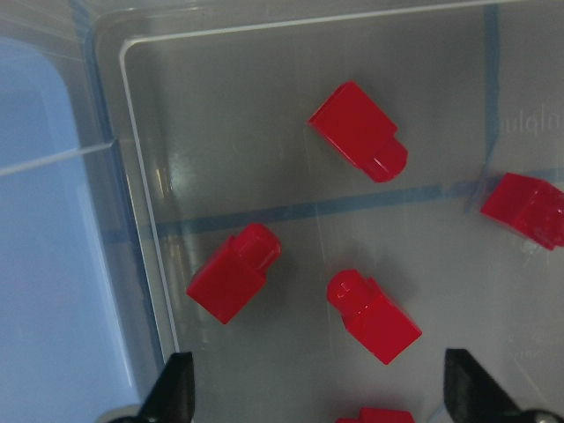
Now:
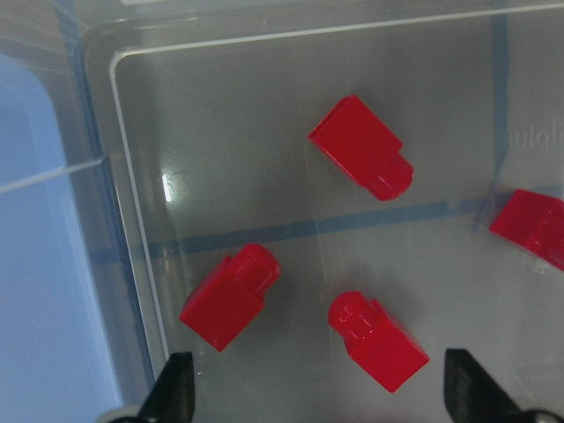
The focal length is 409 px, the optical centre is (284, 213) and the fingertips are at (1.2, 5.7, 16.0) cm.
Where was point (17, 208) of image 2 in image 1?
[31, 188]
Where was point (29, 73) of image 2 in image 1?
[44, 59]
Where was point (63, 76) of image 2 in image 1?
[76, 62]
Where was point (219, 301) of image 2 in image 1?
[224, 277]
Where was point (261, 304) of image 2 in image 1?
[263, 280]
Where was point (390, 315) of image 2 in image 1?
[385, 292]
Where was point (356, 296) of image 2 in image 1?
[353, 274]
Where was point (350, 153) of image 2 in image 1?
[347, 137]
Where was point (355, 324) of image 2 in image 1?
[352, 300]
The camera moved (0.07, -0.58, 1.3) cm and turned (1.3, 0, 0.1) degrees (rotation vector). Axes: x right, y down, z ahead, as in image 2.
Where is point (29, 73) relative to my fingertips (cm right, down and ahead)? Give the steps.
Same point in image 1: (44, 59)
Lens distortion: small
Without the rotation = (44, 59) rotated by (-1.3, 0, -0.1) degrees = (46, 70)
Shift in x = 46 − 29 = 17 px
Pixels from centre = 46 − 284 = -238 px
Depth = (focal length × move right − pixels from centre × move ahead) ÷ shift = (409 × 0.07 − (-238) × 1.3) ÷ 17 = (28.63 − (-309.4)) ÷ 17 = 338.03 ÷ 17 = 19.9 cm
Right of the camera = (x − centre x) × depth ÷ focal length = (29 − 284) × 19.9 ÷ 409 = -12.4 cm
Down from the camera = (y − centre y) × depth ÷ focal length = (73 − 213) × 19.9 ÷ 409 = -6.8 cm
Offset = (right, down, depth) − fingertips = (-12.4, -6.8, 19.9) − (1.2, 5.7, 16.0) = (-13.6, -12.5, 3.9) cm
If I closed now, would that point be between the fingertips? no
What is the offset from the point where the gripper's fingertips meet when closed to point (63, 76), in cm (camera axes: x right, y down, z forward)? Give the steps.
Same point in image 1: (76, 62)
Lens distortion: small
Without the rotation = (76, 62) rotated by (-1.3, 0, -0.1) degrees = (77, 73)
Shift in x = 77 − 63 = 14 px
Pixels from centre = 77 − 284 = -207 px
Depth = (focal length × move right − pixels from centre × move ahead) ÷ shift = (409 × 0.07 − (-207) × 1.3) ÷ 14 = (28.63 − (-269.1)) ÷ 14 = 297.73 ÷ 14 = 21.3 cm
Right of the camera = (x − centre x) × depth ÷ focal length = (63 − 284) × 21.3 ÷ 409 = -11.5 cm
Down from the camera = (y − centre y) × depth ÷ focal length = (76 − 213) × 21.3 ÷ 409 = -7.1 cm
Offset = (right, down, depth) − fingertips = (-11.5, -7.1, 21.3) − (1.2, 5.7, 16.0) = (-12.7, -12.8, 5.3) cm
If I closed now, would that point be between the fingertips? no
